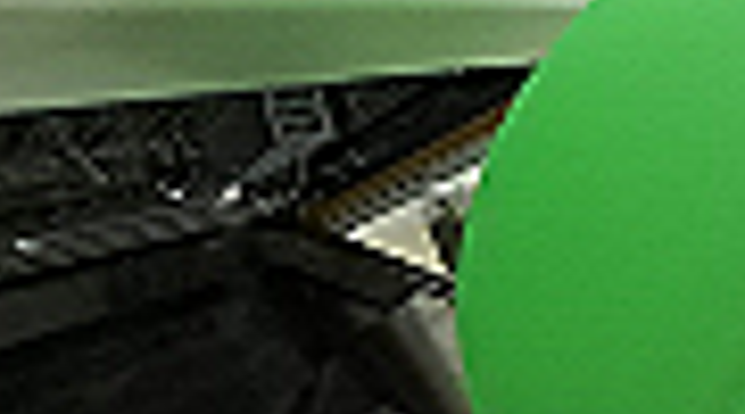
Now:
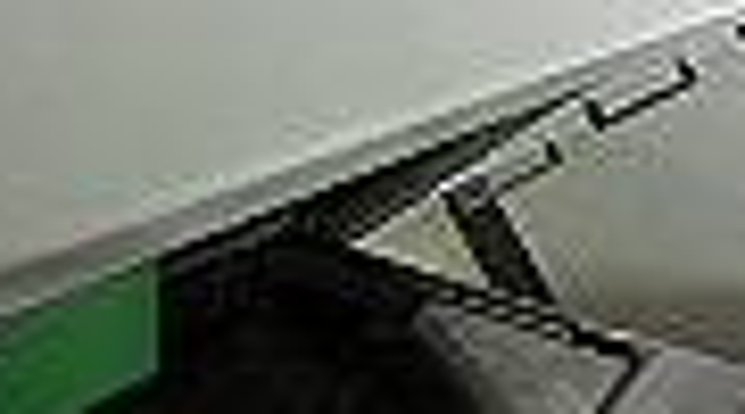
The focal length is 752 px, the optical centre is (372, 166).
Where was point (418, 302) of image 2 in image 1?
[404, 293]
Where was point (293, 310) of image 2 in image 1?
[281, 289]
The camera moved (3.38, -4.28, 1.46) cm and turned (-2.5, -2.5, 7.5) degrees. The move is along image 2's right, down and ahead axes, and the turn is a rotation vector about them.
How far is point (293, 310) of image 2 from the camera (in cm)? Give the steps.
In image 1: (281, 289)
Lens distortion: small
With the camera's turn undone = (281, 289) rotated by (2.5, 2.5, -7.5) degrees = (329, 264)
Disparity in y = 264 - 310 = -46 px
Pixels from centre = 264 - 166 = 98 px
Depth = (focal length × move down - pixels from centre × move ahead) / disparity = (752 × (-4.28) - 98 × 1.46) / (-46) = (-3218.56 - 143.08) / (-46) = -3361.64 / (-46) = 73.1 cm
